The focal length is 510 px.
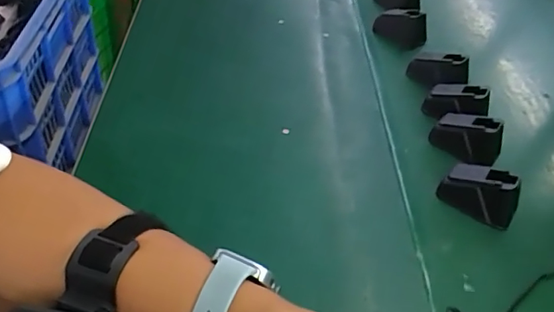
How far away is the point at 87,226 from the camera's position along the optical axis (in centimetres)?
32.8

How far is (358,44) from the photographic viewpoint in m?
0.65

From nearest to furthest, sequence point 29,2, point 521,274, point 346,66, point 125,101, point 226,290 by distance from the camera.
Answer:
point 226,290
point 521,274
point 125,101
point 346,66
point 29,2

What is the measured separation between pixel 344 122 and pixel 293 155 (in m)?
0.07

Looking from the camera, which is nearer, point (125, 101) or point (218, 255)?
point (218, 255)

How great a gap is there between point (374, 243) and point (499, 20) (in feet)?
2.97

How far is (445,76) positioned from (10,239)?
1.529 ft

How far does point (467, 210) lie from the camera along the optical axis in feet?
1.52

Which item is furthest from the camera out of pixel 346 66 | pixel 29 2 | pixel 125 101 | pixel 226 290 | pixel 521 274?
pixel 29 2

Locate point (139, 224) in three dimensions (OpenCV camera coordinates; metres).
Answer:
(-0.091, 0.045, 0.337)

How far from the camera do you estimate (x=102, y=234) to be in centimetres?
32.3

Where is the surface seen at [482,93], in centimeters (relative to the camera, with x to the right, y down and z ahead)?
(22.1, -6.7, 54.7)

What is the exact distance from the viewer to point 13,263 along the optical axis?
328 millimetres

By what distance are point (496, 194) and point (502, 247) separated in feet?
0.15

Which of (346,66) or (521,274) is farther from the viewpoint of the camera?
(346,66)

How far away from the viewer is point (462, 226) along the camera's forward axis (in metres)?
0.46

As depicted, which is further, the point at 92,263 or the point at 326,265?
the point at 326,265

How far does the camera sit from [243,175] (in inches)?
19.81

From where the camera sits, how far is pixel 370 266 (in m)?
0.44

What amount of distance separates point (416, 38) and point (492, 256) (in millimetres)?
347

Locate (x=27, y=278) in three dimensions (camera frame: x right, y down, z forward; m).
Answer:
(-0.159, 0.078, 0.325)

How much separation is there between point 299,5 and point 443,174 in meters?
0.34

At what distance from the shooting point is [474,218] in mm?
461
